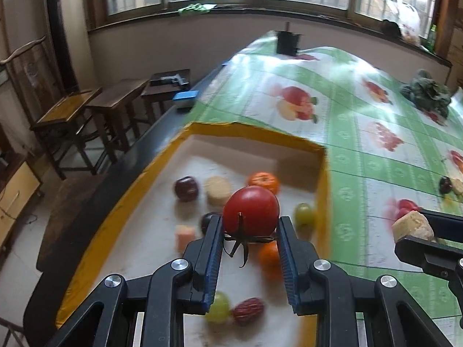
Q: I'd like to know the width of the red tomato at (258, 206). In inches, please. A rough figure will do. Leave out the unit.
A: 1
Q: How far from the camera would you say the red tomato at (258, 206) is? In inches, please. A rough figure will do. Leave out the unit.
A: 4
